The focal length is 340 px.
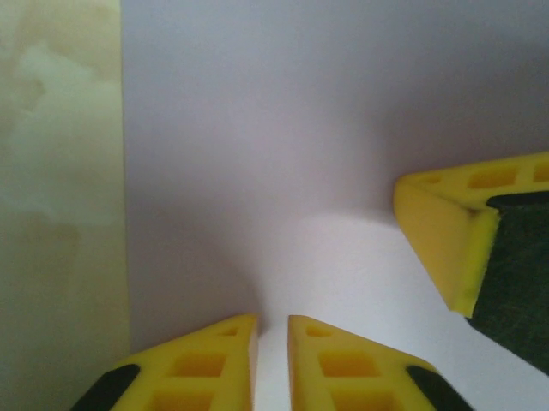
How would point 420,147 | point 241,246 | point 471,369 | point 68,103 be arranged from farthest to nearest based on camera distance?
point 471,369
point 420,147
point 241,246
point 68,103

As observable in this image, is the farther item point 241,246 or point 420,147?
point 420,147

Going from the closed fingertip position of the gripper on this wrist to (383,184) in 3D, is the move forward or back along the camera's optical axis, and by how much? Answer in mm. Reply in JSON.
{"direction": "forward", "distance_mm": 21}

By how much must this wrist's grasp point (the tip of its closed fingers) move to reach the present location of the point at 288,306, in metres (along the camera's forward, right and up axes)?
(0.010, 0.005, 0.004)

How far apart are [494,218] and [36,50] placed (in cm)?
9.0

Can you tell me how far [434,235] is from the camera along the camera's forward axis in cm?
8.5

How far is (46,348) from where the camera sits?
0.210 feet

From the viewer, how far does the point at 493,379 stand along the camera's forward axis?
14.6 centimetres

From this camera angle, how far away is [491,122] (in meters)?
0.117

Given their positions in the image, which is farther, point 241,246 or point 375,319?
point 375,319

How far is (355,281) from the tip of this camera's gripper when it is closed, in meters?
0.041

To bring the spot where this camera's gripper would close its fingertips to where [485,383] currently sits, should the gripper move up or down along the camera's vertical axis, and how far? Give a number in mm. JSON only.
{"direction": "down", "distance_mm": 42}

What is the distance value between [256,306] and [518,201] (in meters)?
0.067

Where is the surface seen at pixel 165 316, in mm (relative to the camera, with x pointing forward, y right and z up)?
(79, -24, -25)

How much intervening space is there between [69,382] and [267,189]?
2.43 inches

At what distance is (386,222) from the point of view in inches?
4.58

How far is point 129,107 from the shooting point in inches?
2.64

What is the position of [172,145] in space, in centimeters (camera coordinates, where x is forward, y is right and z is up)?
(7.4, -2.1, 1.4)

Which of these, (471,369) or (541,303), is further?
(471,369)

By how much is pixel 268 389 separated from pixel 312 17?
0.363ft

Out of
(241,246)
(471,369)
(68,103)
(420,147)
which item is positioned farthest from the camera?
(471,369)

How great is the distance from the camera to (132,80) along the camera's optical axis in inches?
2.63

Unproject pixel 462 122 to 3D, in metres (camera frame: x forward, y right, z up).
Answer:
(0.115, 0.067, 0.029)

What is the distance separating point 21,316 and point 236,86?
2.57 inches

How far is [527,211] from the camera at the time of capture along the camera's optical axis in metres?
0.063

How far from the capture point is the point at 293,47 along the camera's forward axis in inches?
3.58
